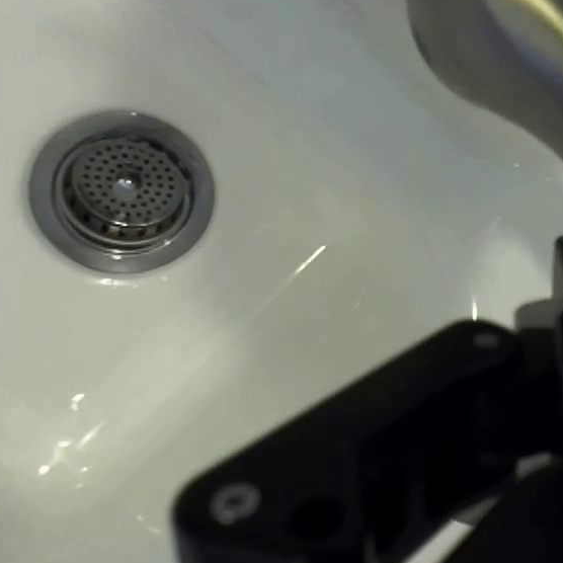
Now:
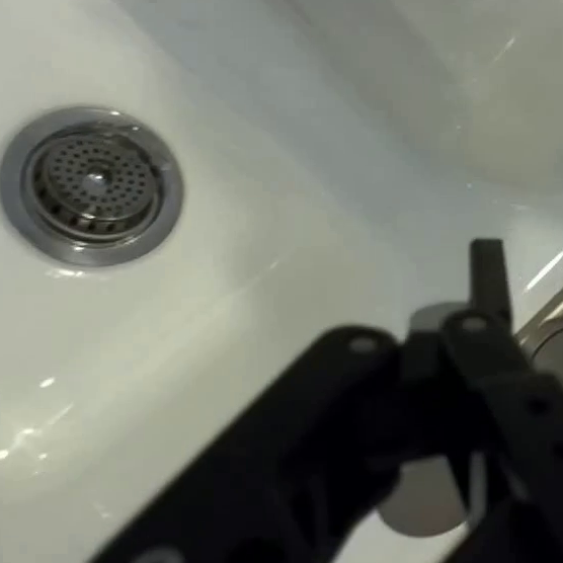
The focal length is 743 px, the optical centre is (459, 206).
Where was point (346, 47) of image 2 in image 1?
[370, 38]
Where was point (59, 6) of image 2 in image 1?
[83, 10]
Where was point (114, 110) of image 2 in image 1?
[142, 113]
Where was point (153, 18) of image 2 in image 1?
[196, 5]
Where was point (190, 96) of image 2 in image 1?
[217, 95]
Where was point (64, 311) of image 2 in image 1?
[98, 320]
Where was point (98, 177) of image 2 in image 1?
[128, 182]
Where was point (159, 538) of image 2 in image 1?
on the gripper
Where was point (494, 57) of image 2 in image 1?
hidden
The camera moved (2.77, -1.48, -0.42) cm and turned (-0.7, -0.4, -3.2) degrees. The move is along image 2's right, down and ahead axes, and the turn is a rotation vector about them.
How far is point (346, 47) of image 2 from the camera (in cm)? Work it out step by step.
In image 1: (370, 38)
Lens distortion: small
With the camera's turn undone = (370, 38) rotated by (0.7, 0.4, 3.2) degrees = (385, 24)
Shift in x = 385 - 346 = 39 px
Pixels from centre = 385 - 459 = -74 px
Depth = (focal length × move right - pixels from centre × move ahead) / shift = (743 × 2.77 - (-74) × (-0.42)) / 39 = (2058.11 - 31.08) / 39 = 2027.03 / 39 = 52.0 cm
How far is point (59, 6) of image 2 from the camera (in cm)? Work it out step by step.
In image 1: (83, 10)
Lens distortion: small
With the camera's turn undone = (83, 10) rotated by (0.7, 0.4, 3.2) degrees = (100, -20)
Shift in x = 100 - 59 = 41 px
Pixels from centre = 100 - 459 = -359 px
Depth = (focal length × move right - pixels from centre × move ahead) / shift = (743 × 2.77 - (-359) × (-0.42)) / 41 = (2058.11 - 150.78) / 41 = 1907.33 / 41 = 46.5 cm
